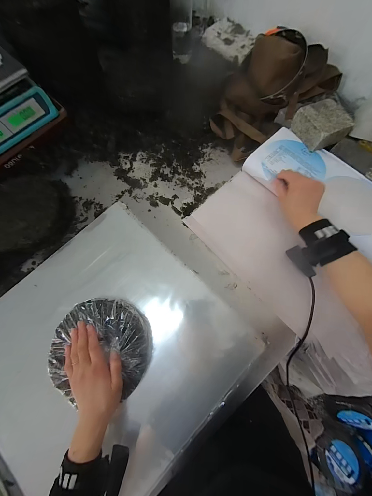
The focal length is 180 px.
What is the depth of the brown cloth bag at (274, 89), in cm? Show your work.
Edge pixels: (212, 131), (324, 47)
Real span ~ 38.8 cm
Span in pixels = sqrt((324 - 212)**2 + (131 - 47)**2) = 140 px
Distance = focal length * real span / span in pixels = 180 * 38.8 / 140 = 49.9 cm
